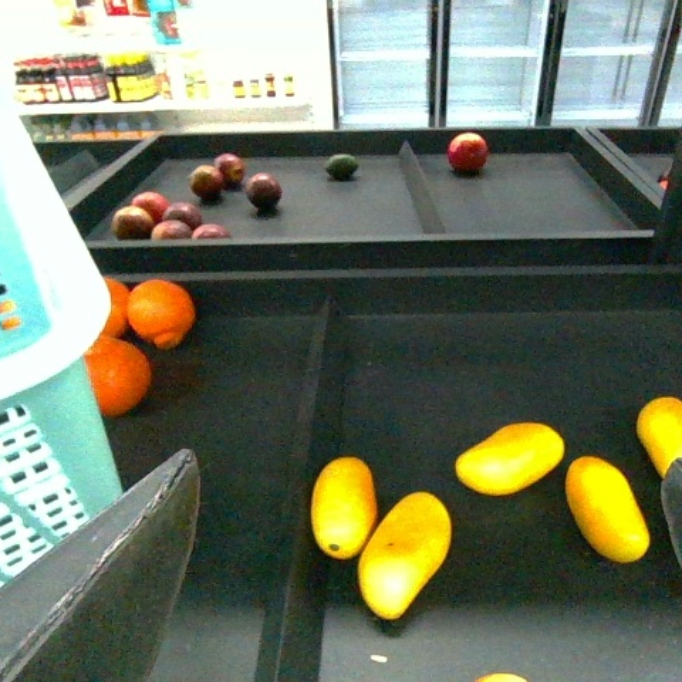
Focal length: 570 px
Input: Which of the red apple or the dark green avocado would a right-to-left scan of the image pass over first?
Output: The red apple.
Input: If a tool must reach the dark green avocado from the side not facing the red apple, is that left or right, from the camera's view?
Output: Left.
Input: To slide the basket at (2,286) to the nearest side edge of the photo, which way should it move, right or left?
Output: Left.
